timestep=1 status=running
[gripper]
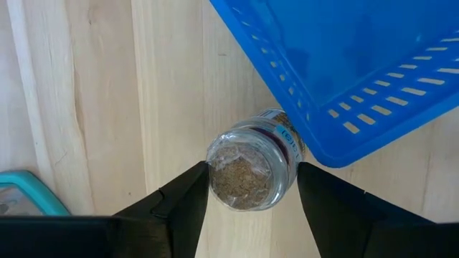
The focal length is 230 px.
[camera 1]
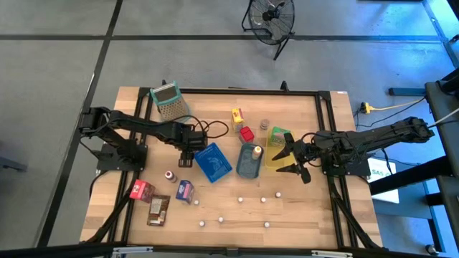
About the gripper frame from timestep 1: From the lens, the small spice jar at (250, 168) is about 0.093 metres away.
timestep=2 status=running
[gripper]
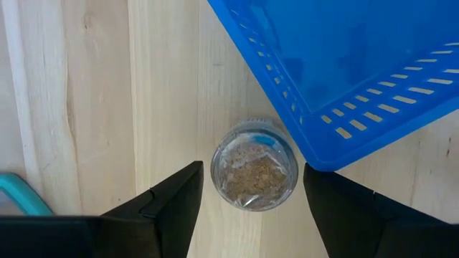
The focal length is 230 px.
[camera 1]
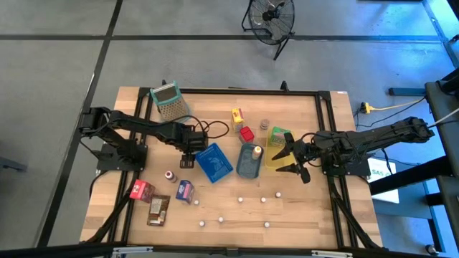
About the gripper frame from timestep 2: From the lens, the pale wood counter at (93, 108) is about 0.164 metres away.
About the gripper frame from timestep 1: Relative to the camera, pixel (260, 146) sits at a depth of 0.092 metres.
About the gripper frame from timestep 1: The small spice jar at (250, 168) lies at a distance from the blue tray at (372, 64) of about 0.098 metres.
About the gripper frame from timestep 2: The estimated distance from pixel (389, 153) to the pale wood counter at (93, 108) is 0.199 metres.
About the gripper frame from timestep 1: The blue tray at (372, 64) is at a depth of 0.132 metres.
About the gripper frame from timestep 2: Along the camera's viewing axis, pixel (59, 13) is 0.156 metres out.
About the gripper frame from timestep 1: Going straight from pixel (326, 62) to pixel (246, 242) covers 0.135 metres.
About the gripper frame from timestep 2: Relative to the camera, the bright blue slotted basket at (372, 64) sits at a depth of 0.133 metres.
